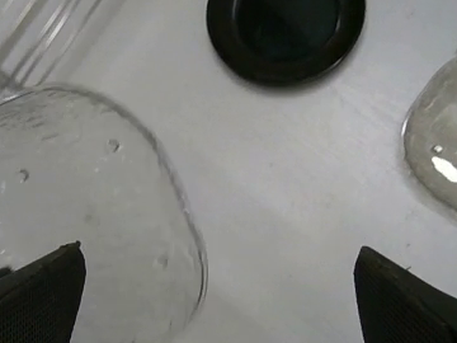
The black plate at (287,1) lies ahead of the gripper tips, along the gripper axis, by 36.8 centimetres.
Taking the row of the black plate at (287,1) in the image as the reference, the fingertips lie below it.
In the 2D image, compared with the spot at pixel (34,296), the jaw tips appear higher.
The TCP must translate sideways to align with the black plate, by 5.0 centimetres right.
